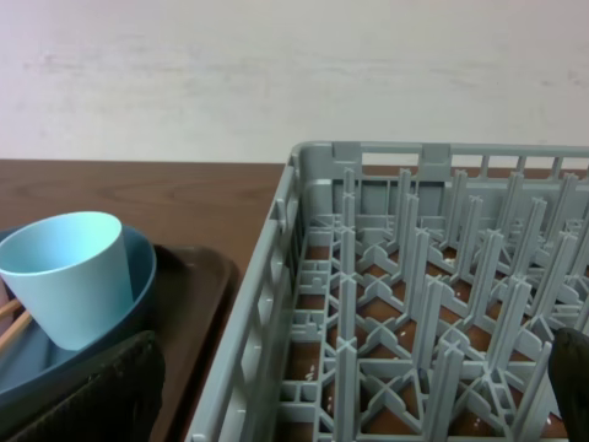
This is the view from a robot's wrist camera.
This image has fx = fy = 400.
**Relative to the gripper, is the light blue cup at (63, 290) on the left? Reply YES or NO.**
YES

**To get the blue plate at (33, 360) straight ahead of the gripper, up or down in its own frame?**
For pointing at the blue plate at (33, 360), the required vertical shift in the gripper's own frame is down.

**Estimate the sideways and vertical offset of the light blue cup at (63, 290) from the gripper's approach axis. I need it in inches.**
You'd move 7.2 in to the left and 3.0 in down.

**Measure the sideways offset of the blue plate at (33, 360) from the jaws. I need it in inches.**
I'd say 9.0 in to the left.

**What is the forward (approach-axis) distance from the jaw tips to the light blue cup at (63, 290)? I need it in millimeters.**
About 139 mm, forward only.

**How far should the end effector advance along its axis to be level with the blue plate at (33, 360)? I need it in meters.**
0.144 m more.

